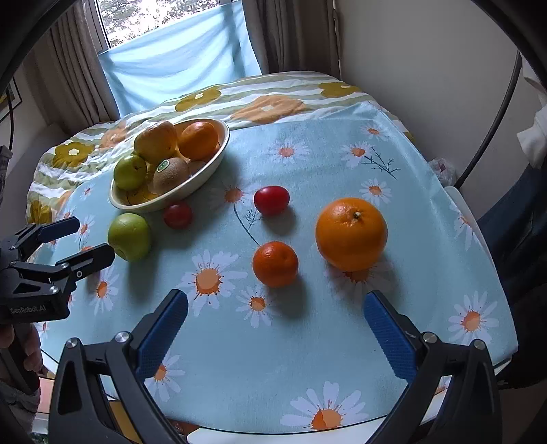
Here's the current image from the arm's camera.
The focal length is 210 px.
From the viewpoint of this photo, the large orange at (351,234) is fourteen centimetres away.
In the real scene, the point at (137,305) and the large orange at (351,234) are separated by twenty-one centimetres, point to point.
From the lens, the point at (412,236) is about eighteen centimetres away.
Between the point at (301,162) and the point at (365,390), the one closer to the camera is the point at (365,390).
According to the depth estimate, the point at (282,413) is eleven centimetres from the camera.
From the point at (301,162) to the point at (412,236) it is sixteen centimetres.
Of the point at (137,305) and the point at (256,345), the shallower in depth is the point at (256,345).
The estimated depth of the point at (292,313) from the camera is sixteen centimetres.
